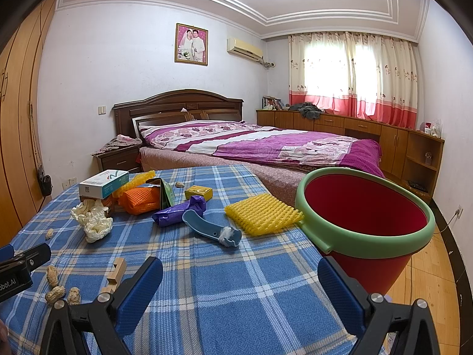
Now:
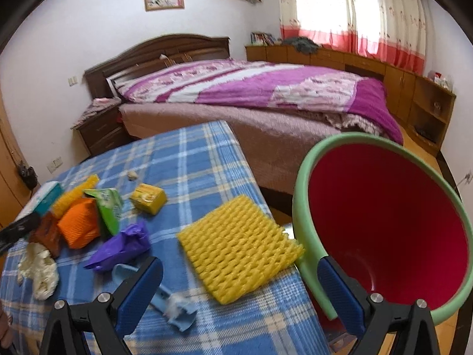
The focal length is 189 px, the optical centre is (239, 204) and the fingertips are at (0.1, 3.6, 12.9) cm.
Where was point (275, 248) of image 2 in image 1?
[286, 213]
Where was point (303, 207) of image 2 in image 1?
[302, 198]
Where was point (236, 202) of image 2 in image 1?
[259, 196]
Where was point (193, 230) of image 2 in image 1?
[233, 206]
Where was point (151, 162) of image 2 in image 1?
[194, 180]
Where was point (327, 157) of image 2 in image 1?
[318, 180]
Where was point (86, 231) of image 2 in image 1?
[148, 201]
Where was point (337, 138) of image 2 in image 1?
[324, 169]
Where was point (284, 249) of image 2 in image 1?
[291, 213]
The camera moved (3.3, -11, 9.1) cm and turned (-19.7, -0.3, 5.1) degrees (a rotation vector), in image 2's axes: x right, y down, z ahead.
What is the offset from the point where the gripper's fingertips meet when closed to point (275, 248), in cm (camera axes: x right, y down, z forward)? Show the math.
In image 1: (286, 213)
Lens distortion: small
Without the rotation = (286, 213) rotated by (19.7, 0.3, -5.1) degrees = (287, 142)
Shift in y = 142 − 248 = -106 px
Pixels from centre = 142 − 204 = -62 px
Depth = (focal length × move down − pixels from centre × move ahead) / shift = (189 × (-11) − (-62) × 9.1) / (-106) = (-2079 − (-564.2)) / (-106) = -1514.8 / (-106) = 14.3 cm
Right of the camera ≈ 2.8 cm
Down from the camera ≈ 3.5 cm
Offset = (right, down, depth) − fingertips = (2.8, 3.5, 14.3) − (0.1, 3.6, 12.9) = (2.7, -0.1, 1.4) cm
Is that point where the fingertips would close? maybe
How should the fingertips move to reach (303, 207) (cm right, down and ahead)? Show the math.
In image 1: (302, 198)
Lens distortion: small
Without the rotation = (302, 198) rotated by (19.7, 0.3, -5.1) degrees = (304, 123)
Shift in y = 123 − 207 = -84 px
Pixels from centre = 123 − 204 = -81 px
Depth = (focal length × move down − pixels from centre × move ahead) / shift = (189 × (-11) − (-81) × 9.1) / (-84) = (-2079 − (-737.1)) / (-84) = -1341.9 / (-84) = 16.0 cm
Right of the camera ≈ 5.7 cm
Down from the camera ≈ 0.3 cm
Offset = (right, down, depth) − fingertips = (5.7, 0.3, 16.0) − (0.1, 3.6, 12.9) = (5.6, -3.3, 3.1) cm
Is that point where the fingertips would close? no
